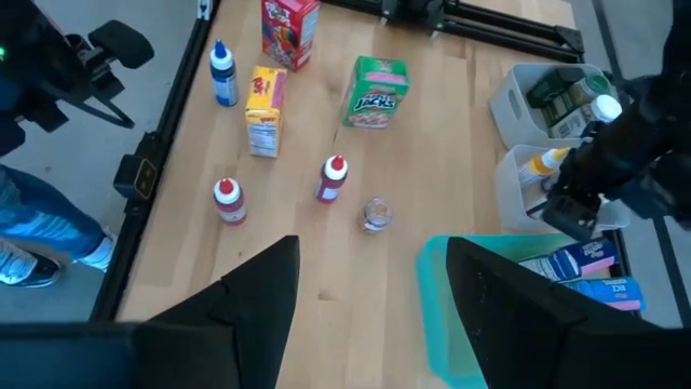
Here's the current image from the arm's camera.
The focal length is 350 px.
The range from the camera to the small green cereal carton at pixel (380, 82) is 47.4 centimetres.
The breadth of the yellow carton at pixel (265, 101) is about 4.1 centimetres.
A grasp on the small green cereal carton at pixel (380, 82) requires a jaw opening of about 7.8 centimetres.
